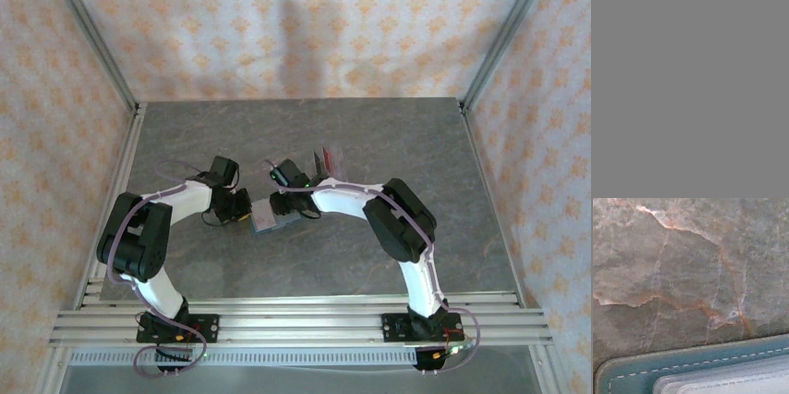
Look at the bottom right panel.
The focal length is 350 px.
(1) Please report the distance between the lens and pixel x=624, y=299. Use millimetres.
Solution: 80
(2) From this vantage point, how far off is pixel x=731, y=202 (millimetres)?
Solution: 90
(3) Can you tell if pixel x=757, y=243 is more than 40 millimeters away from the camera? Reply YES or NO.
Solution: YES
